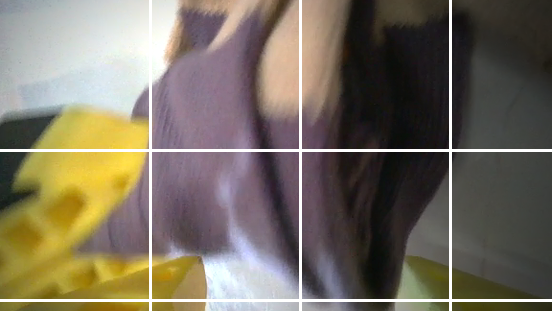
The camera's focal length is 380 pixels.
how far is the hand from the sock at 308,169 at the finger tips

about 43 mm

